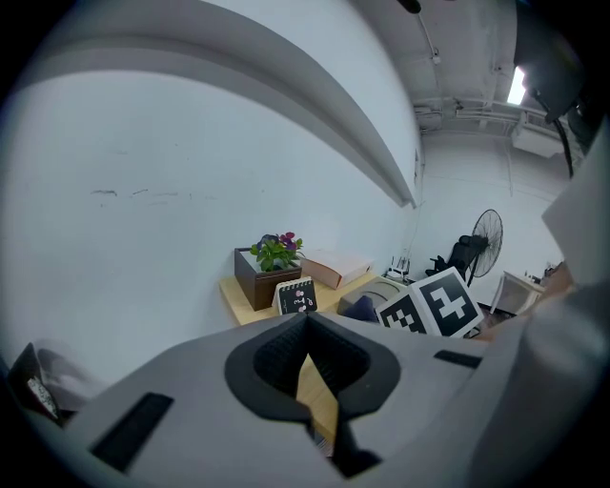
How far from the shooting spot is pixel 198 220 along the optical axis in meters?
0.342

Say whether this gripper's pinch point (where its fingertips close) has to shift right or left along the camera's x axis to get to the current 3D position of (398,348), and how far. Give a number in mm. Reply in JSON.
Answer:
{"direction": "right", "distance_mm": 39}

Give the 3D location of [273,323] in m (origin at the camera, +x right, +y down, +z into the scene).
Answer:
(-0.022, 0.054, 0.089)

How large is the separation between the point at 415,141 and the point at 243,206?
2409 mm

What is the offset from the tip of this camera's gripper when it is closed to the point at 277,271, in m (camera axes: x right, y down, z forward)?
(-0.071, 0.008, 0.212)

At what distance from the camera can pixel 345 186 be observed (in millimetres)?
766

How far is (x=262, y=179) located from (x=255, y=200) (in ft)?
0.244

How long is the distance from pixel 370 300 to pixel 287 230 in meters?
0.398

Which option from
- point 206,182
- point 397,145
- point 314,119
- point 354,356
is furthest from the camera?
point 397,145

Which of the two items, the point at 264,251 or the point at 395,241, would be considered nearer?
the point at 264,251

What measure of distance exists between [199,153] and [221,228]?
0.220 meters

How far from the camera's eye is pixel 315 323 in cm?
9.4

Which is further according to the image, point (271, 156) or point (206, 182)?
point (271, 156)

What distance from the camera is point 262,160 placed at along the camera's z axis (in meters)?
0.426

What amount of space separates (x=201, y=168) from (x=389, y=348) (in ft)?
1.595

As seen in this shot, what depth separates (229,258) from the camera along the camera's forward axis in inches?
16.79

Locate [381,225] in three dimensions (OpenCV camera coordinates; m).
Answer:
(0.763, -0.188, 1.334)

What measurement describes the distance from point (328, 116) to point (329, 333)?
82.5 centimetres

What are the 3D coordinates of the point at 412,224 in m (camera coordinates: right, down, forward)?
(2.022, -0.374, 2.349)

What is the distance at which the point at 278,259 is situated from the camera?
0.371m

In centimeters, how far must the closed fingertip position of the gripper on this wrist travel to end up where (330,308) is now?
28.2

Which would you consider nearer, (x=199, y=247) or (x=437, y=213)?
(x=199, y=247)

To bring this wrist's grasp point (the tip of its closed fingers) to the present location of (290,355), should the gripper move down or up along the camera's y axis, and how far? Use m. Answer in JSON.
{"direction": "down", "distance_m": 0.021}

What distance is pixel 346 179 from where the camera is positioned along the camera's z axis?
0.761m

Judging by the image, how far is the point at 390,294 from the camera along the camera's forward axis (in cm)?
36.7

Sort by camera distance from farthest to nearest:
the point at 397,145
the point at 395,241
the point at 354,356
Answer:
the point at 395,241, the point at 397,145, the point at 354,356

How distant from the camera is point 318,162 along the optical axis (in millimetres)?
590
